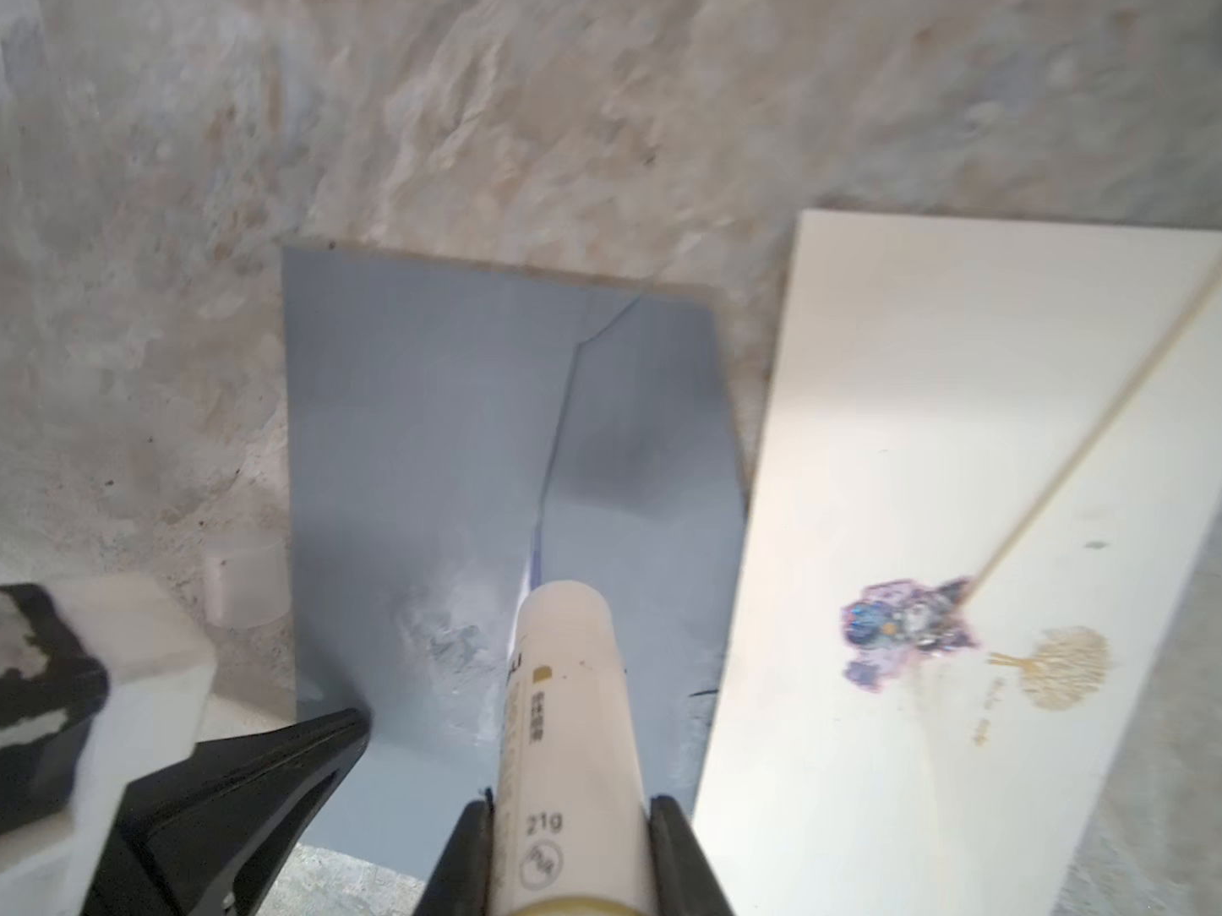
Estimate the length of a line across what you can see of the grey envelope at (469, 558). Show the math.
Real size ≈ 15.4 cm
Edges: (292, 564), (739, 550)
Size in the image = √((739 − 292)² + (564 − 550)²) = 447 px
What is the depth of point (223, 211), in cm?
17.7
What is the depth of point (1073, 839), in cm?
16.9
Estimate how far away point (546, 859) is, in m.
0.07
